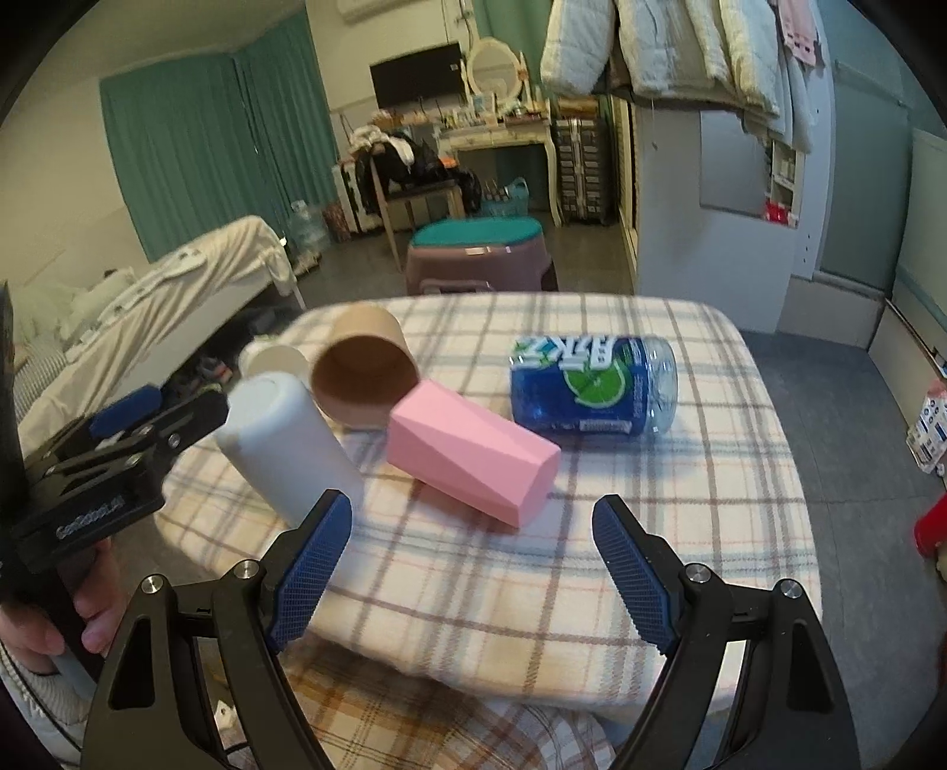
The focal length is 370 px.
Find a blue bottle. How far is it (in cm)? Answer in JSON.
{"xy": [592, 385], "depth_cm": 21.8}
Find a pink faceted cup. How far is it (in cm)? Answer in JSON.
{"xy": [473, 456], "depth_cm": 19.9}
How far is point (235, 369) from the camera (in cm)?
144.8
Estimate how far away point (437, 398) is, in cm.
22.6
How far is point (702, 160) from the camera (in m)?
0.78
